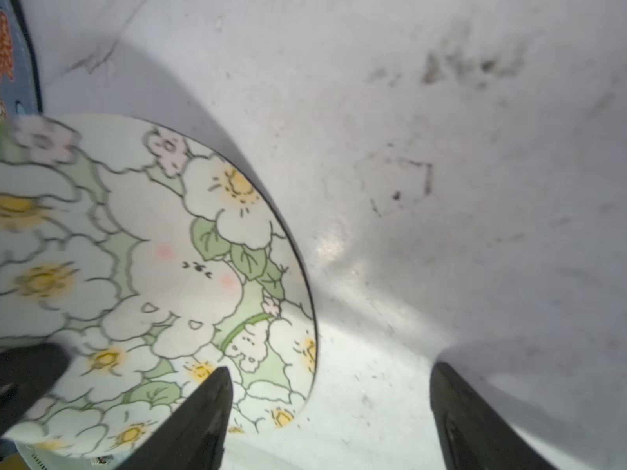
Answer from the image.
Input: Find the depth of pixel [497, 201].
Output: Approximately 71mm
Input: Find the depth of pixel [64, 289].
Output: Approximately 115mm
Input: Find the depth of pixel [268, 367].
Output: Approximately 135mm
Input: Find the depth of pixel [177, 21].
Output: Approximately 107mm
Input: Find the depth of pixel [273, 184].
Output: Approximately 107mm
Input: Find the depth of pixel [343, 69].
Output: Approximately 81mm
